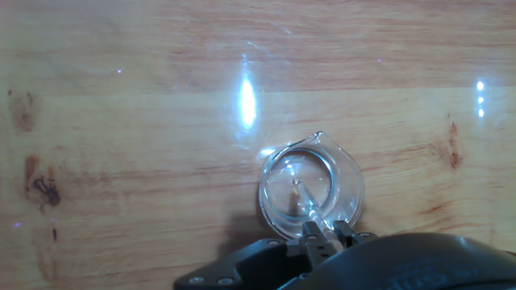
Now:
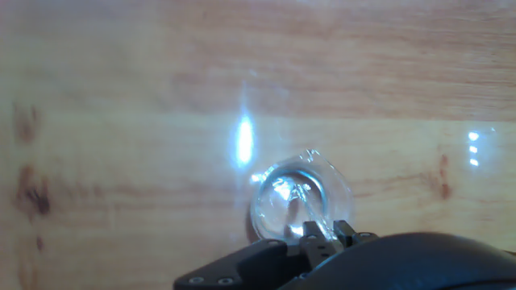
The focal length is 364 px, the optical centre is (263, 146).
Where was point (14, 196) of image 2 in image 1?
[22, 187]
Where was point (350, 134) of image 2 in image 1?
[356, 106]
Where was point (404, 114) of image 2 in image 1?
[412, 83]
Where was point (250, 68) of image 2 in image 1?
[250, 43]
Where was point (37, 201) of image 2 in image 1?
[46, 192]
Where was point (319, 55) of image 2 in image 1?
[322, 24]
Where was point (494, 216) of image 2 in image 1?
[504, 182]
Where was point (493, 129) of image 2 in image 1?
[503, 94]
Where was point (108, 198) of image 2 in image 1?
[115, 185]
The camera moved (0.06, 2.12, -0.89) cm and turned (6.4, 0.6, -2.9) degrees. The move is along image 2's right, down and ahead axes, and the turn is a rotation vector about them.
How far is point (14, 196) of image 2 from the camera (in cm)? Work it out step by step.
Same point in image 1: (22, 187)
Lens distortion: small
Corrected for the turn = (22, 187) rotated by (-6.4, -0.6, 2.9) degrees = (9, 217)
Parallax in y = 217 - 196 = 21 px
Pixels from centre = 217 - 146 = 71 px
Depth = (focal length * move down - pixels from centre * move ahead) / parallax = (364 * 2.12 - 71 * (-0.89)) / 21 = (771.68 - (-63.19)) / 21 = 834.87 / 21 = 39.8 cm
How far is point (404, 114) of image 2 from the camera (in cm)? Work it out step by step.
Same point in image 1: (412, 83)
Lens distortion: small
Corrected for the turn = (412, 83) rotated by (-6.4, -0.6, 2.9) degrees = (408, 132)
Parallax in y = 132 - 114 = 18 px
Pixels from centre = 132 - 146 = -14 px
Depth = (focal length * move down - pixels from centre * move ahead) / parallax = (364 * 2.12 - (-14) * (-0.89)) / 18 = (771.68 - 12.46) / 18 = 759.22 / 18 = 42.2 cm
